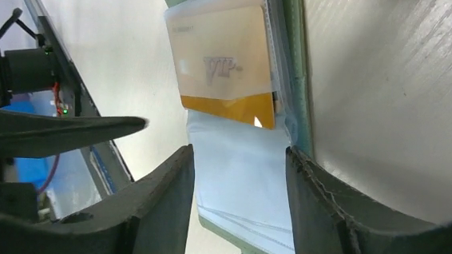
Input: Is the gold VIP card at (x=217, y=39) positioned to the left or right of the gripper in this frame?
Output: left
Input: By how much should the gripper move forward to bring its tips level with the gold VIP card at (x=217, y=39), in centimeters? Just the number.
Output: 5.5
